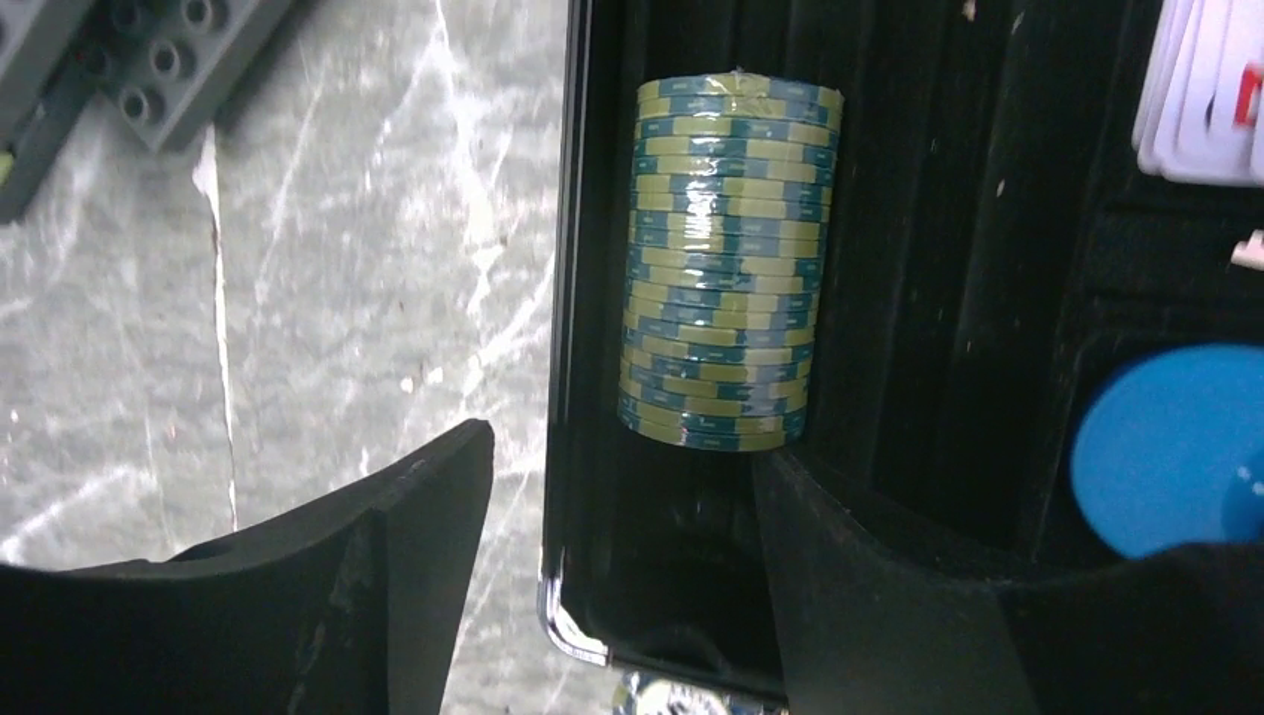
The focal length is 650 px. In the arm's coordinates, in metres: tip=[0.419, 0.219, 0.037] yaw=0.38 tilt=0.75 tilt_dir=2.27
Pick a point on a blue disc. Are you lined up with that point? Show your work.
Blue disc: pixel (1178, 447)
Spot straight below the gripper: (618, 435)
Error right in the image ≈ 0.115 m
Error up in the image ≈ 0.002 m
Image right, in the arm's axes = (cos(yaw), sin(yaw)) = (cos(0.38), sin(0.38)) = (0.929, 0.371)
Image up, in the arm's axes = (-sin(yaw), cos(yaw)) = (-0.371, 0.929)
Move = error right * image right + error up * image up = 0.115 * (0.929, 0.371) + 0.002 * (-0.371, 0.929) = (0.106, 0.045) m
Goal = tip + move = (0.419, 0.219) + (0.106, 0.045) = (0.525, 0.264) m
Length of the move = sqrt(0.106^2 + 0.045^2) = 0.115 m
Lined up (within 0.02 m)? 0.115 >= 0.02, so no
